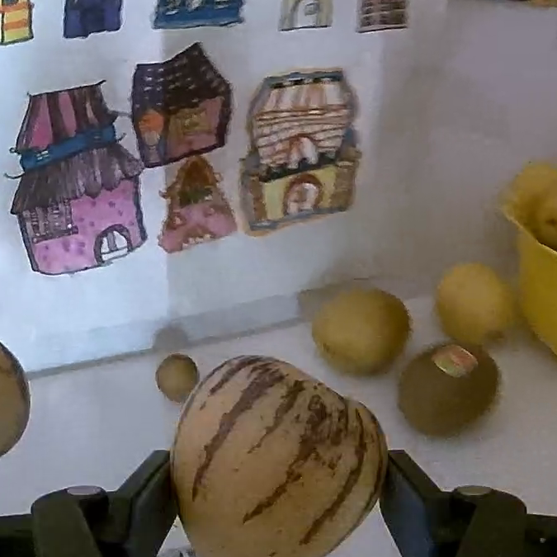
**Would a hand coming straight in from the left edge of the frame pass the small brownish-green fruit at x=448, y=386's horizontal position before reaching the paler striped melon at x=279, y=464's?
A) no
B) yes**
A

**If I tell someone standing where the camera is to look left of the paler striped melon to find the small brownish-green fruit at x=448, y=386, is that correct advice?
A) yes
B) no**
B

